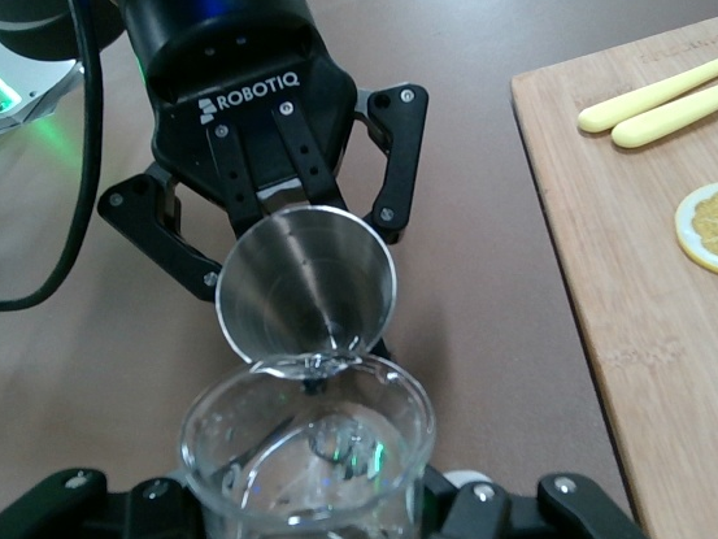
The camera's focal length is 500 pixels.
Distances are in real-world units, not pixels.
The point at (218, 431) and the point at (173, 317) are 0.260 metres apart.
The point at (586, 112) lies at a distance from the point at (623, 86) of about 0.041 metres.
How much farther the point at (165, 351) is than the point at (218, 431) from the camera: 0.221 metres.
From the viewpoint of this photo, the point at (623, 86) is 0.318 metres away.
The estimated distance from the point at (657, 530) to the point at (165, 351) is 0.294 metres.
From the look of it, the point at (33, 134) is 0.709 metres from the camera.
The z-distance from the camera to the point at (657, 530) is 0.174 metres.
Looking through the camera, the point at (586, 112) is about 0.304 metres away.
